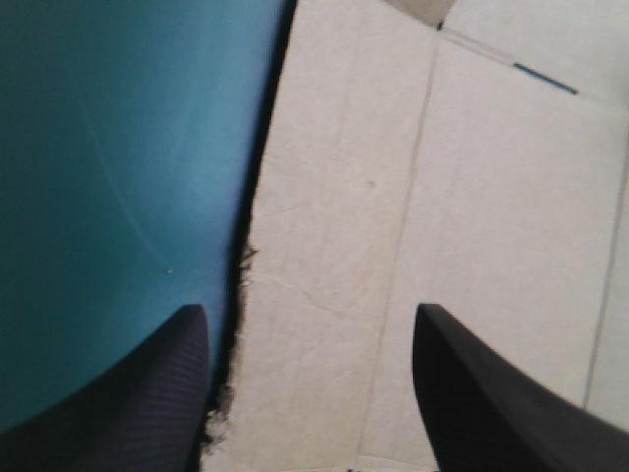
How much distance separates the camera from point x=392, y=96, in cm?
29
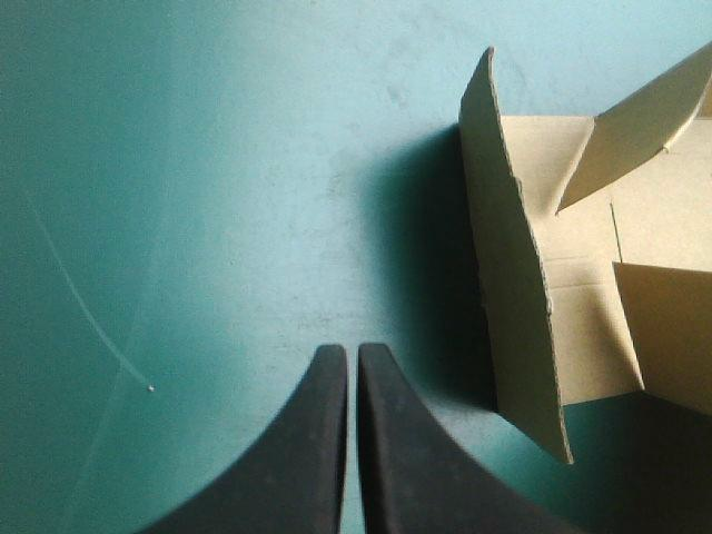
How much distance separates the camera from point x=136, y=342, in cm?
27
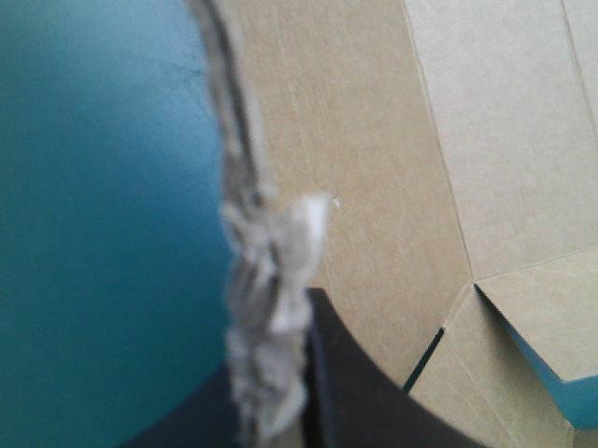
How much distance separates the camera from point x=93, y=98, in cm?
32
